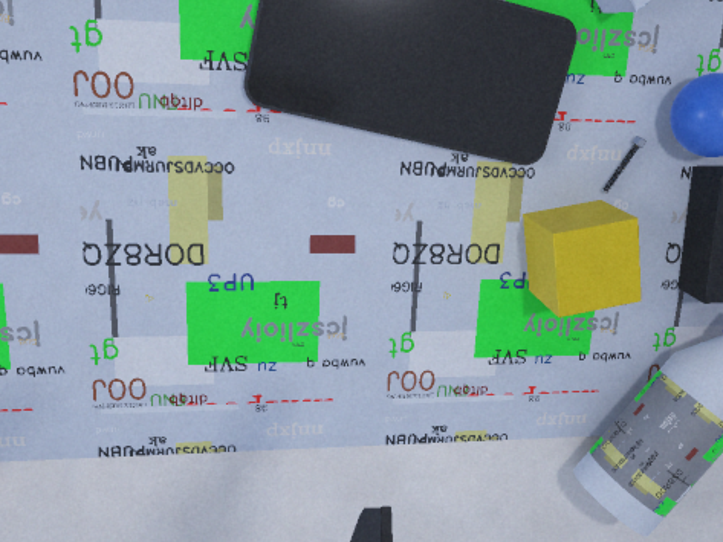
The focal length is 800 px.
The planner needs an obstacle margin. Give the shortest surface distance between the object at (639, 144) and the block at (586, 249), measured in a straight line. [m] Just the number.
0.004
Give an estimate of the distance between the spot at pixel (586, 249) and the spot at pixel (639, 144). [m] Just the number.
0.073
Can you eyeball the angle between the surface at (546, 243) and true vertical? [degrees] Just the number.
1
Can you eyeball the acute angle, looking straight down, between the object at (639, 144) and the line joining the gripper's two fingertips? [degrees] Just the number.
57
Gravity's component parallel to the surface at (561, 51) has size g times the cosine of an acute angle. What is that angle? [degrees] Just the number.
89
